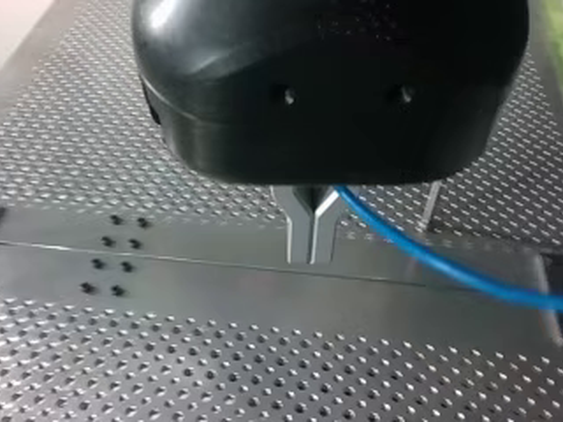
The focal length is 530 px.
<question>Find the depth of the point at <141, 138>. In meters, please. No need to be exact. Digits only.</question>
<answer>0.68</answer>
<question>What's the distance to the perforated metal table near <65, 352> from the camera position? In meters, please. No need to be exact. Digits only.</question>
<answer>0.48</answer>
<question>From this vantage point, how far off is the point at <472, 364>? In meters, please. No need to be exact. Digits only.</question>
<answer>0.47</answer>
